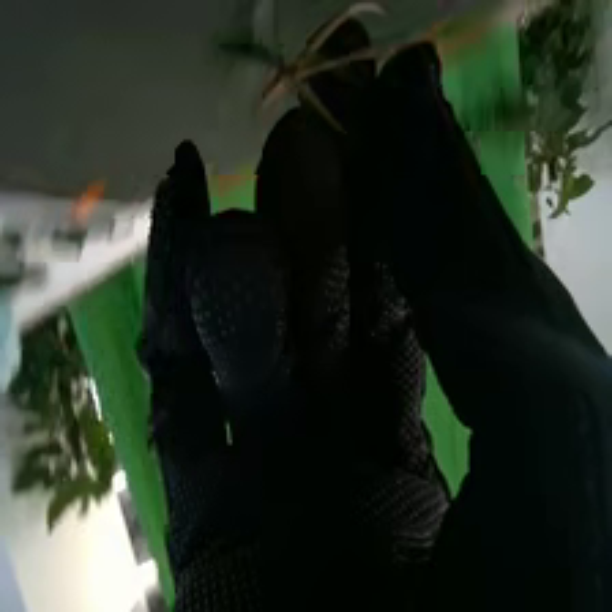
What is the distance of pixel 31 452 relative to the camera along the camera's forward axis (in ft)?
7.07

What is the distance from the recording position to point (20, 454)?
212.0 centimetres

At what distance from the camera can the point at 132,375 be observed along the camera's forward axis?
1.20m

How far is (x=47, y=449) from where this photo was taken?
7.143ft

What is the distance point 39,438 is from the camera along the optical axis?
7.099ft

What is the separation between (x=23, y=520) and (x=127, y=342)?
1.77m

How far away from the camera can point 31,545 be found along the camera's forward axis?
2.18m

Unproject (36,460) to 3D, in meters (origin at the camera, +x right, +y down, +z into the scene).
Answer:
(-1.925, 0.624, 2.166)

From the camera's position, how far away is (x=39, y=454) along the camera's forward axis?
2.17 meters

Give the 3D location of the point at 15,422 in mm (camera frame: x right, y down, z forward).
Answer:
(-2004, 454, 2091)

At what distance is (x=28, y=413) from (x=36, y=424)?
65 mm

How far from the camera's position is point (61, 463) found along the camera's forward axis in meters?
2.20

